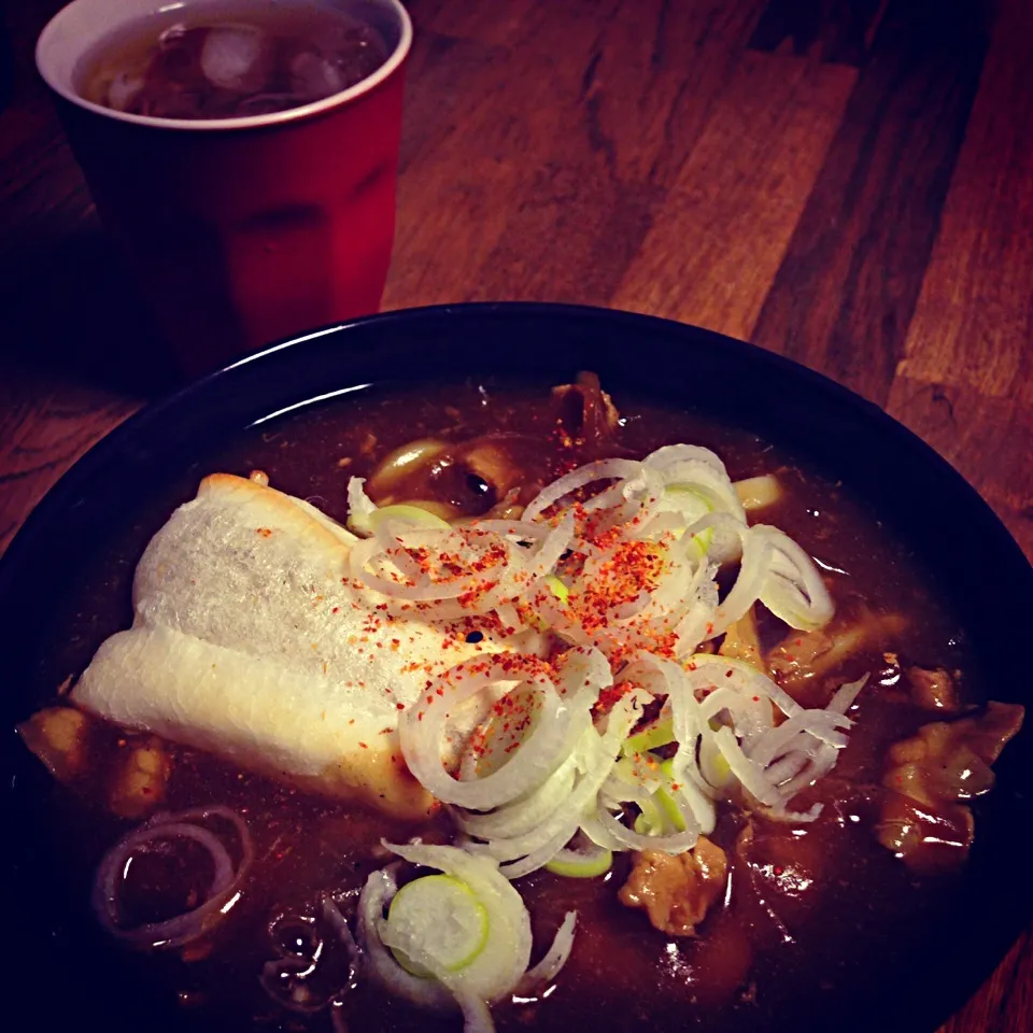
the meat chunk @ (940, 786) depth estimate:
26.9 cm
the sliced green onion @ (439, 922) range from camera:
25.6 cm
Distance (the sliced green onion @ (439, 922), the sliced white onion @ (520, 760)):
2.7 cm
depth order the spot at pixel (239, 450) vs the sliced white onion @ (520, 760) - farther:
The spot at pixel (239, 450)
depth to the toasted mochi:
28.0 cm
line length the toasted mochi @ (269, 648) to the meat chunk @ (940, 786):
10.8 cm
